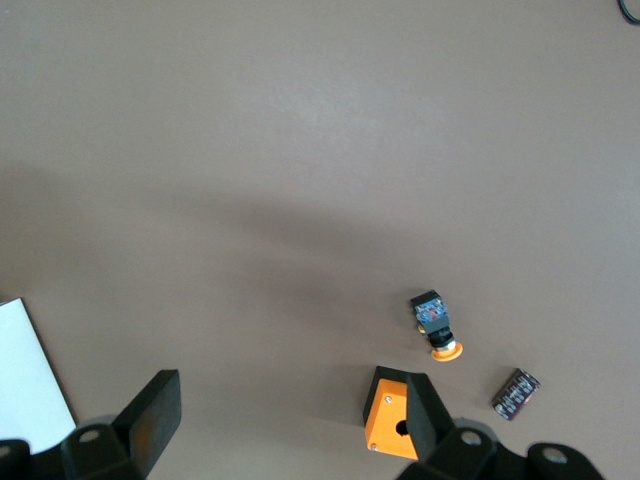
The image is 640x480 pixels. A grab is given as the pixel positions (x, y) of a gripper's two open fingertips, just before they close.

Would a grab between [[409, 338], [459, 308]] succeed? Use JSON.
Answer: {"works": true}

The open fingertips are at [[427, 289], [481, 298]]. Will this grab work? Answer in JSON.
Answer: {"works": false, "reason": "slips"}

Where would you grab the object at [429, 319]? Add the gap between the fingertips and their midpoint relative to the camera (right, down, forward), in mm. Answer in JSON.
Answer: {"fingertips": [[411, 333], [454, 314]], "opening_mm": 58, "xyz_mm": [138, 103, 483]}

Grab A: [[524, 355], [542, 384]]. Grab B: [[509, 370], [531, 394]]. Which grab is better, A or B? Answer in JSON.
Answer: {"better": "B", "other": "slips"}

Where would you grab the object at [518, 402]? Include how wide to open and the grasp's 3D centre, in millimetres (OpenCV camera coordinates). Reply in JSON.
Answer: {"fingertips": [[488, 388], [537, 393]], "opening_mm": 66, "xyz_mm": [249, 196, 503]}

